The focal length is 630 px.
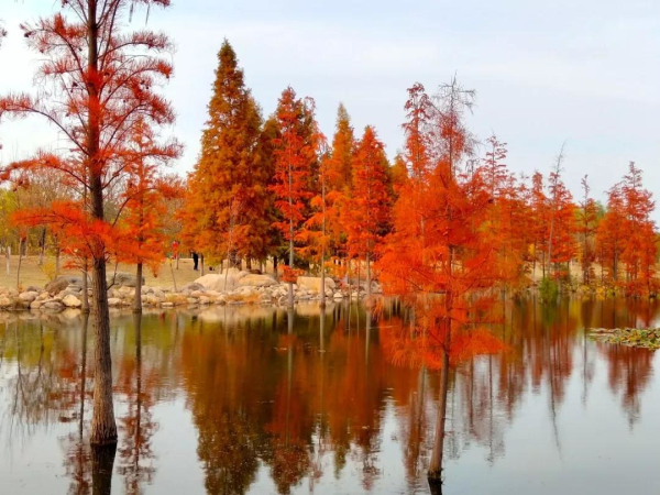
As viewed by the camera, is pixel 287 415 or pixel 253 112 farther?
pixel 253 112

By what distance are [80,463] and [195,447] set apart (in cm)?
221

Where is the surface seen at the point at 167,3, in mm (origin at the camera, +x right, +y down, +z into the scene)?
(-3358, -5043, 13086)

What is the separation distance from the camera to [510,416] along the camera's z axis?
15734mm

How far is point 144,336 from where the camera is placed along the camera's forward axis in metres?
27.6

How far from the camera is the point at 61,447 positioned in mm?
12828

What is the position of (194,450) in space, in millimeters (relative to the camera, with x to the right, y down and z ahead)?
(-2746, 4102, 12781)

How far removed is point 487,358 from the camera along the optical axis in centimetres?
2409

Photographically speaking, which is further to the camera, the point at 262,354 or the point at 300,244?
the point at 300,244

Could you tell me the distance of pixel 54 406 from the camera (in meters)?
16.0

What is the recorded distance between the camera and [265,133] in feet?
166

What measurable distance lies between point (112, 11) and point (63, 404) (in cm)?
978

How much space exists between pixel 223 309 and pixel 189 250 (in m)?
17.0

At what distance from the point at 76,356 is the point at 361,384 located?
10664 mm

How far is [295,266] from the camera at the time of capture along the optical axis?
5256 cm

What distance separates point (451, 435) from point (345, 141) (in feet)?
158

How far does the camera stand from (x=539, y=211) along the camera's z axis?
201 feet

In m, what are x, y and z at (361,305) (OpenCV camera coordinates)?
(2.26, 4.16, 45.53)

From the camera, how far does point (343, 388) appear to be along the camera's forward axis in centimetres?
1803

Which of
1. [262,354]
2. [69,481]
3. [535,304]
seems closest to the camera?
[69,481]

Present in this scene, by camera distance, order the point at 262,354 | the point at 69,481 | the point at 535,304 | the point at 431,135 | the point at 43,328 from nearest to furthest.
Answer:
the point at 69,481, the point at 431,135, the point at 262,354, the point at 43,328, the point at 535,304

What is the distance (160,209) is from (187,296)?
574 inches

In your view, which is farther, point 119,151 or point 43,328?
point 43,328
